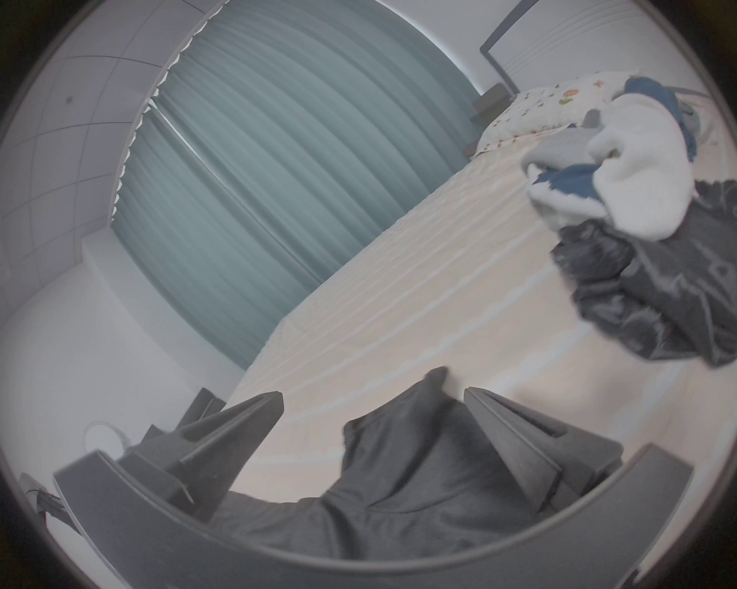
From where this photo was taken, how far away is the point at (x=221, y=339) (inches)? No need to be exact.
~72 in
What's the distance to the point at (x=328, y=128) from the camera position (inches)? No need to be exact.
~39 in
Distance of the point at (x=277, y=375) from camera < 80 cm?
yes
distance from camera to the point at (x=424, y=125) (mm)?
~986 mm
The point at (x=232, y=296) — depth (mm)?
~1583 mm
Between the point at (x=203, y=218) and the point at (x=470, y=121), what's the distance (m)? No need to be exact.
~2.07 m
